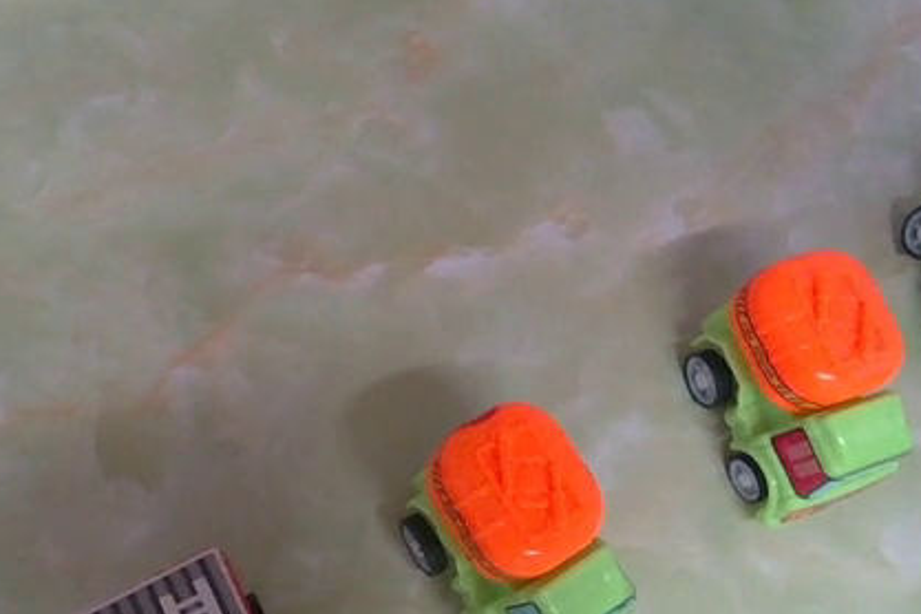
- Measure the width of the orange-topped car at (798, 356) from the image. Use inches.
= 1.4
- camera to the orange-topped car at (798, 356) distance pls
Use inches.
= 6.4
